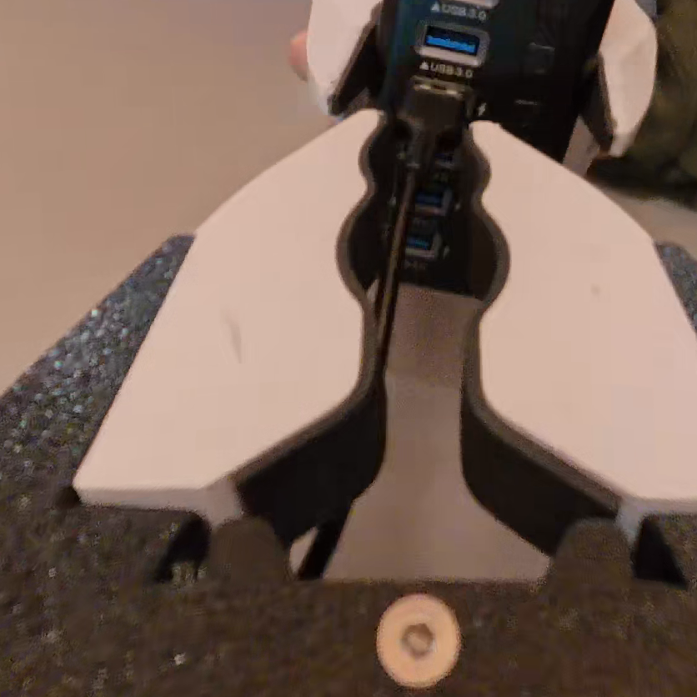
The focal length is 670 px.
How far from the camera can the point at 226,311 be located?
8.6 centimetres

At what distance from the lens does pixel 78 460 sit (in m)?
0.074

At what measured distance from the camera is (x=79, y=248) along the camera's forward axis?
0.254m

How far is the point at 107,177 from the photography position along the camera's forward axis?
268 millimetres

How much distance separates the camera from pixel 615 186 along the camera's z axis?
31.8cm

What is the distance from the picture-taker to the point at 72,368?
8.2 cm
